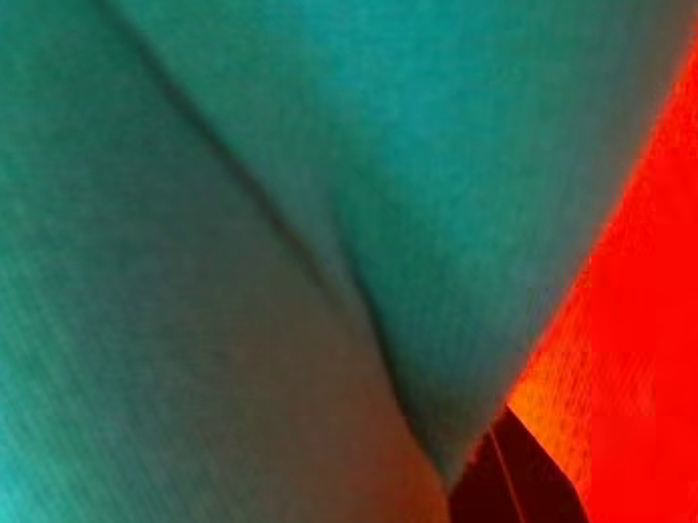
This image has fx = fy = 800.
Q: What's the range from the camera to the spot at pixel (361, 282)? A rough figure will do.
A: 6 centimeters.
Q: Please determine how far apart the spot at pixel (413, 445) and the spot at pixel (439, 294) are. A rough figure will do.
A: 1 centimeter.
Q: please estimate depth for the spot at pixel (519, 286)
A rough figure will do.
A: 6 centimeters.
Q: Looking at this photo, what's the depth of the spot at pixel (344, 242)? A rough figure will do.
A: 6 centimeters.
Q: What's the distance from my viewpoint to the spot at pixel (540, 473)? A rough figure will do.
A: 7 centimeters.
